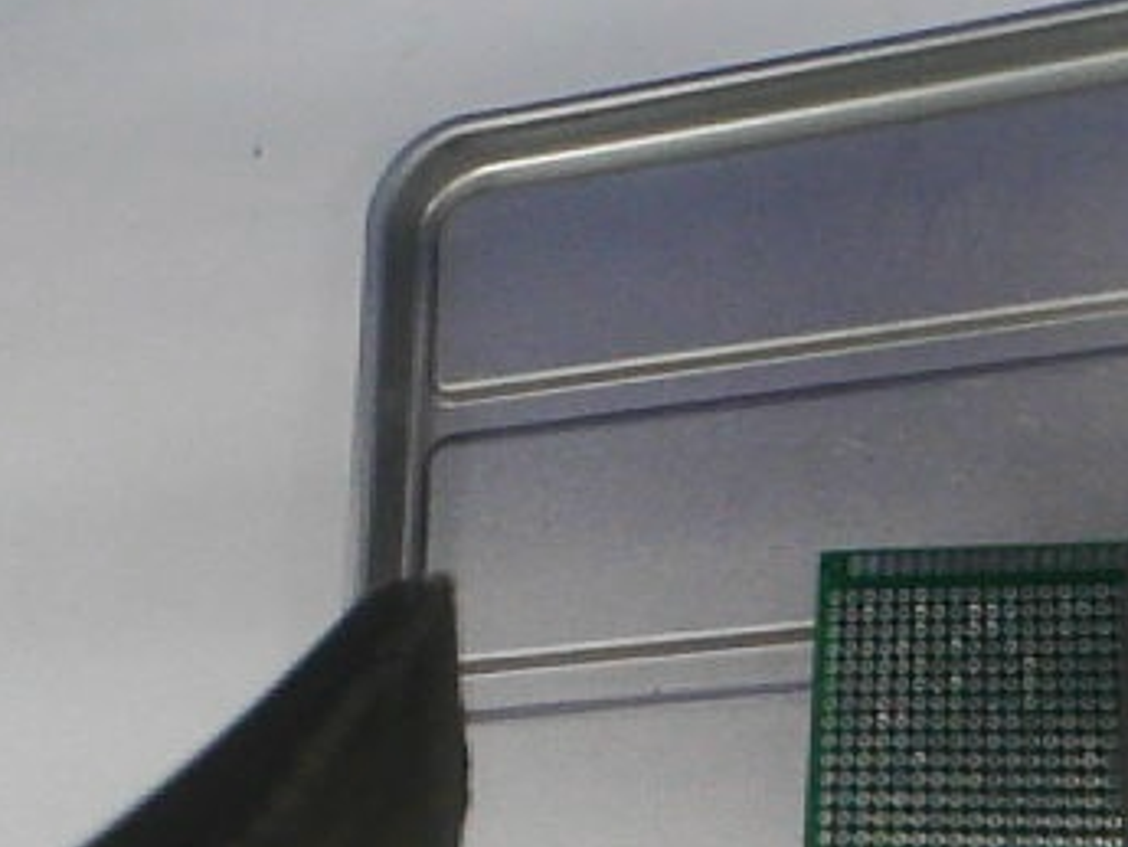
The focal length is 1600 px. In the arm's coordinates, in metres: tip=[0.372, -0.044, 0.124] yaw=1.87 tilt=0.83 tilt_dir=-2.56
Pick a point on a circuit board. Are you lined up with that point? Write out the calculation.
Circuit board: pixel (992, 809)
Going straight down, the gripper lands at: (1030, 813)
Error right in the picture ≈ -0.005 m
Error up in the picture ≈ 0.001 m
Picture right, in the arm's axes = (cos(yaw), sin(yaw)) = (cos(1.87), sin(1.87)) = (-0.295, 0.956)
Picture up, in the arm's axes = (-sin(yaw), cos(yaw)) = (-0.956, -0.295)
Move = error right × picture right + error up × picture up = -0.005 × (-0.295, 0.956) + 0.001 × (-0.956, -0.295) = (0.001, -0.005) m
Goal = tip + move = (0.372, -0.044) + (0.001, -0.005) = (0.373, -0.049) m
Length of the move = √(0.001² + (-0.005)²) = 0.005 m
Lined up (within 0.02 m)? 0.005 < 0.02, so yes
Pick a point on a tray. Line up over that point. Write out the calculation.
Tray: pixel (704, 201)
Going straight down, the gripper lands at: (1030, 813)
Error right in the picture ≈ -0.045 m
Error up in the picture ≈ 0.096 m
Picture right, in the arm's axes = (cos(yaw), sin(yaw)) = (cos(1.87), sin(1.87)) = (-0.295, 0.956)
Picture up, in the arm's axes = (-sin(yaw), cos(yaw)) = (-0.956, -0.295)
Move = error right × picture right + error up × picture up = -0.045 × (-0.295, 0.956) + 0.096 × (-0.956, -0.295) = (-0.079, -0.071) m
Goal = tip + move = (0.372, -0.044) + (-0.079, -0.071) = (0.293, -0.115) m
Length of the move = √((-0.079)² + (-0.071)²) = 0.106 m
Already lined up (within 0.02 m)? 0.106 ≥ 0.02, so no
